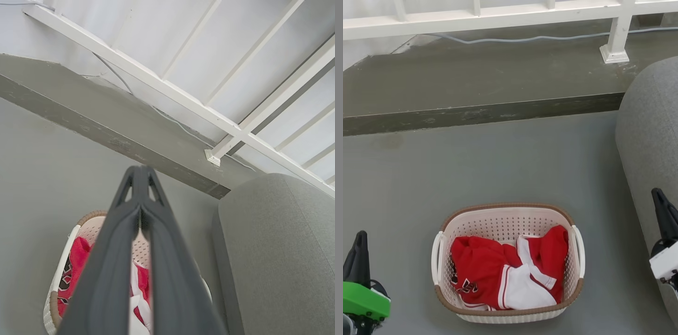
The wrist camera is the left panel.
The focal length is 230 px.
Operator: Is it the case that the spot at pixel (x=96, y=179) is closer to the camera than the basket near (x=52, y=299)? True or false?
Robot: false
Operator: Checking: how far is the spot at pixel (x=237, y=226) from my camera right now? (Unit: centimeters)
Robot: 66.1cm
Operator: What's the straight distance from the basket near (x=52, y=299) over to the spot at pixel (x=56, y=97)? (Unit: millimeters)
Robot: 577mm
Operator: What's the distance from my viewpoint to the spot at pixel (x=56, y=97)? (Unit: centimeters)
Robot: 66.0cm
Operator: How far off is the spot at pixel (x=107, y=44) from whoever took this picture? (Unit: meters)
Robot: 0.687m
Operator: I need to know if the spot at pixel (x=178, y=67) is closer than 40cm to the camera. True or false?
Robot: false
